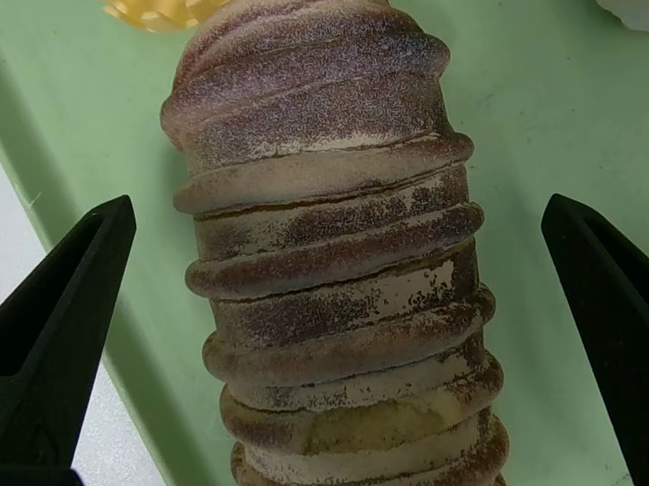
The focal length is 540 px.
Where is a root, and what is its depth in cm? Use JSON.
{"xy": [336, 266], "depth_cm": 10.9}
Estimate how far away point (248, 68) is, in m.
0.112
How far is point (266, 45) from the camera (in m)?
0.116
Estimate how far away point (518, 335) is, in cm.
15.5
